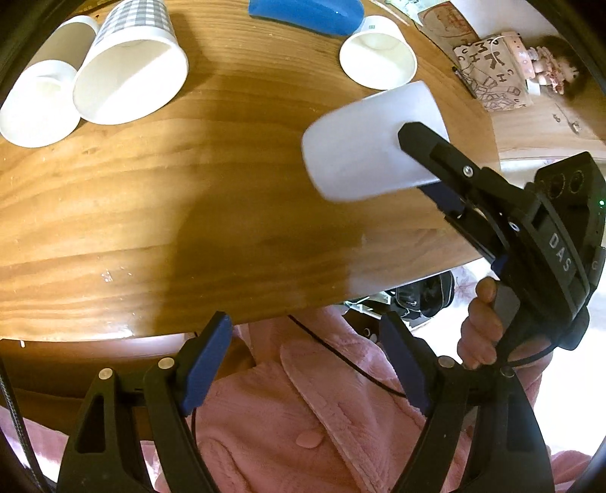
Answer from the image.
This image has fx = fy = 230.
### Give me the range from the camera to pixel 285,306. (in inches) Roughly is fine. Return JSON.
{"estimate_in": 7}

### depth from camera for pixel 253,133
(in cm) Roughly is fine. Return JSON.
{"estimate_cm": 16}

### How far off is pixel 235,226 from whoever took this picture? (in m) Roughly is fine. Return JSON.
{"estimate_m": 0.16}

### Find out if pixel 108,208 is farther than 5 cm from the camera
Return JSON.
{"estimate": true}

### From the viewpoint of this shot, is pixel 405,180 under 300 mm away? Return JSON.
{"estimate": true}

